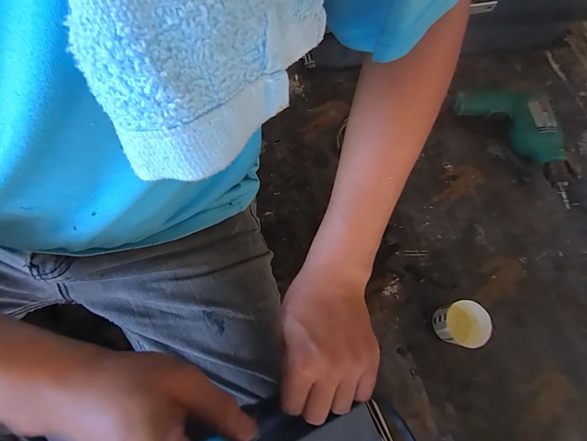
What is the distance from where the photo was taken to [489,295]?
0.457 meters

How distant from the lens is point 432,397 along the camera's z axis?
1.360ft

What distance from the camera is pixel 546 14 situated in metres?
0.666

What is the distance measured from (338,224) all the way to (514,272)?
386mm

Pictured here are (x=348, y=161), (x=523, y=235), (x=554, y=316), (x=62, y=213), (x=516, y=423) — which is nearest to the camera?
(x=62, y=213)

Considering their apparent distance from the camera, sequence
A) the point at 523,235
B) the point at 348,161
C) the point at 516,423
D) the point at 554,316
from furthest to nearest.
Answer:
the point at 523,235
the point at 554,316
the point at 516,423
the point at 348,161

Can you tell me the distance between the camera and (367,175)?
0.249 meters

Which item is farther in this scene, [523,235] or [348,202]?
[523,235]

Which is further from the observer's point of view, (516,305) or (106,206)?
(516,305)

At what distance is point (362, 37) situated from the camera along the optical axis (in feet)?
0.682

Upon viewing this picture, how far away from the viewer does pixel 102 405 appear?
18.2cm

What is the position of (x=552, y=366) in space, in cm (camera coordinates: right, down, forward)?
(36.4, 20.5, 42.8)

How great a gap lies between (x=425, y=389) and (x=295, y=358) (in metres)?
0.290

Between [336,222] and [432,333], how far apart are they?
0.964 ft

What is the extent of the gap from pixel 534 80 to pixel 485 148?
0.207m

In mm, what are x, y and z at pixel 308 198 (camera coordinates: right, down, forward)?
(26, -37, 512)

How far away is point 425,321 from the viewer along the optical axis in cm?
44.7

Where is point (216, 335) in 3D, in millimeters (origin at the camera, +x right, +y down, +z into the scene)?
(-75, 113, 298)

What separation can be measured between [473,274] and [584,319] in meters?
0.174

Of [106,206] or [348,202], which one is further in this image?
[348,202]

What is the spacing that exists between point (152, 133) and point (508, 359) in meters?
0.527

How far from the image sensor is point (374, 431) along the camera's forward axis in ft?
0.815

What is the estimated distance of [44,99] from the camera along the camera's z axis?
0.134 m
